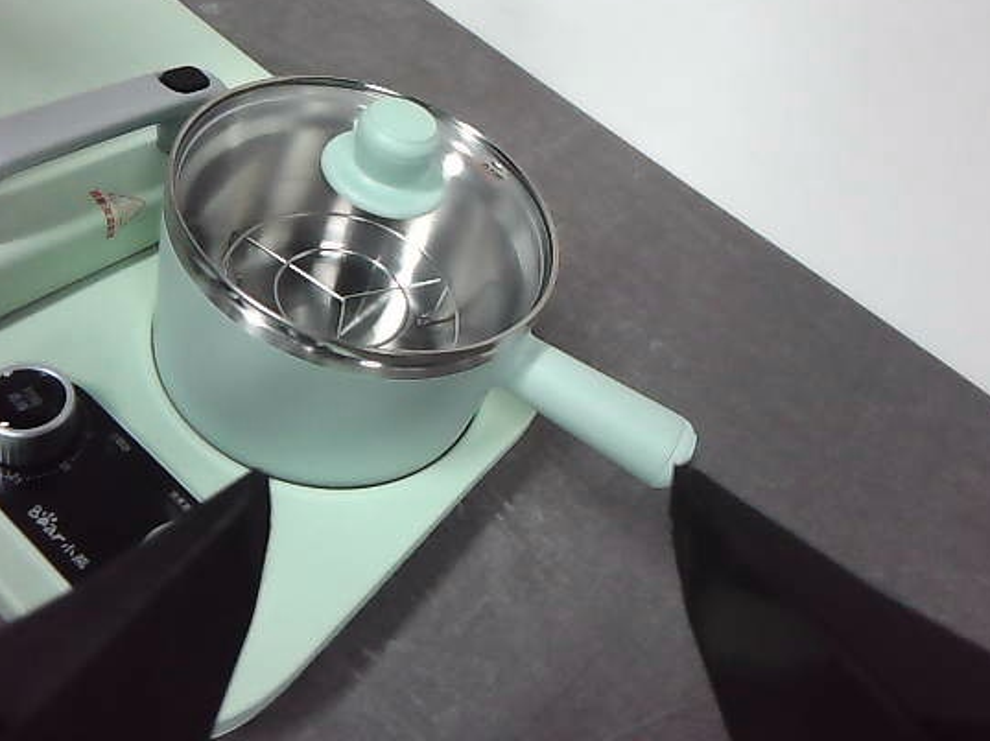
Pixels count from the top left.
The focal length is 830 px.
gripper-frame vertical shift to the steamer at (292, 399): 69 millimeters down
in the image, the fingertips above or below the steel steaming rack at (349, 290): below
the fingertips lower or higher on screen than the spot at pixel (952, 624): higher
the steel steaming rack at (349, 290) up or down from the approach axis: down
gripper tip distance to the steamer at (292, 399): 184 millimeters
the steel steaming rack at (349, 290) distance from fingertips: 266 millimeters
